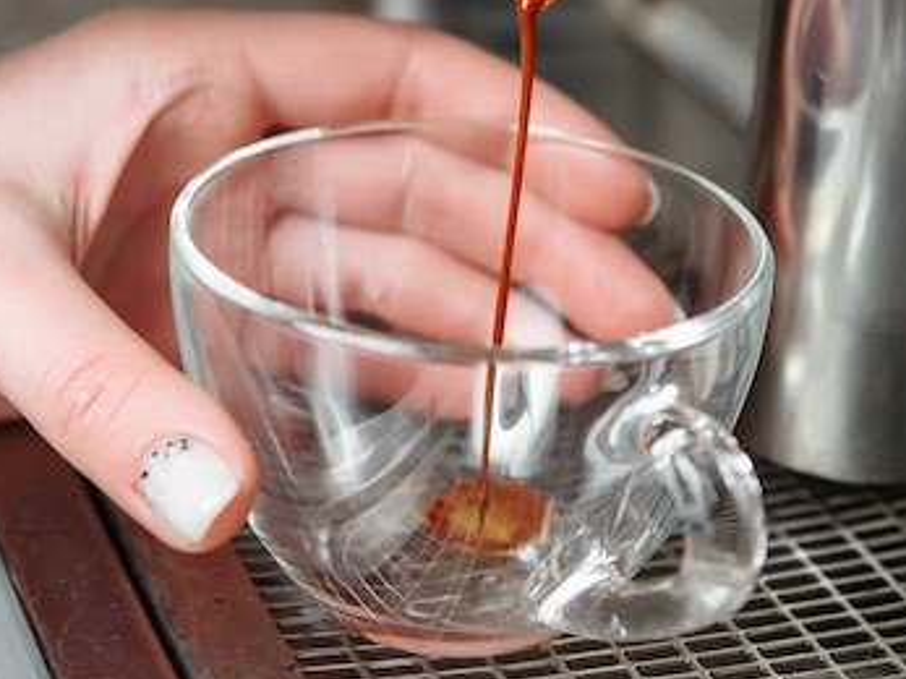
Q1. Measure the width of the clear glass cup from the image.
A1. Approx. 0.087m

